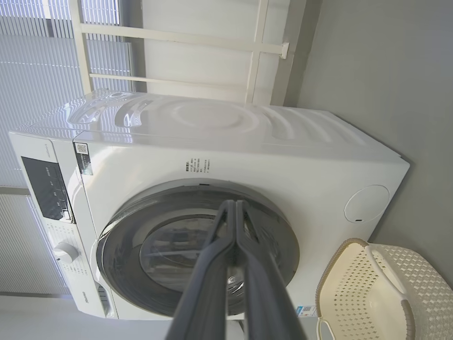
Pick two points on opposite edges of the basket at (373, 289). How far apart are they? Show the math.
Actual size: about 27.1 cm
Endpoints: (317, 289), (450, 289)
Size in pixels = 450 - 317 = 133 px
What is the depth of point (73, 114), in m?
0.507
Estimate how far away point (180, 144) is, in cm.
43.2
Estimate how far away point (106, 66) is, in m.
1.041
